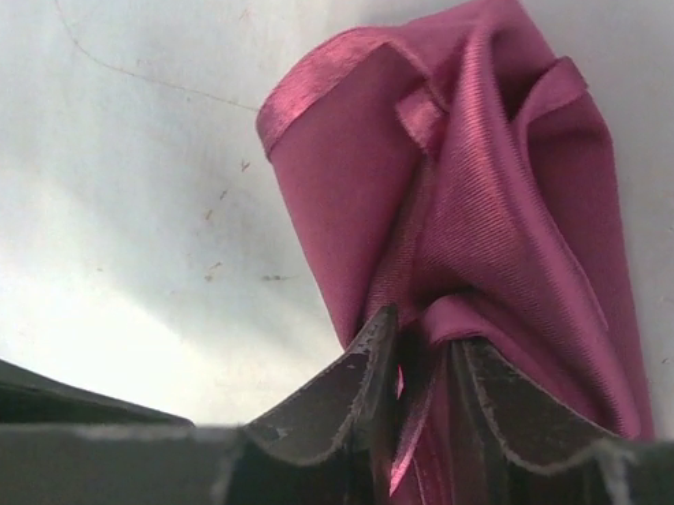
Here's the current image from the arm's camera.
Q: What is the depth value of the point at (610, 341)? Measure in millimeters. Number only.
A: 117
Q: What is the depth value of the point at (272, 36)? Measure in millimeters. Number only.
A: 180
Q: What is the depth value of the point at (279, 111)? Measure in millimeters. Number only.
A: 145
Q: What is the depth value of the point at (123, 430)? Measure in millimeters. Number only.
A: 35
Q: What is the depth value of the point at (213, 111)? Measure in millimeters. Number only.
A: 203
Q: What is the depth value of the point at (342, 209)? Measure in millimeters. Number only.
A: 143
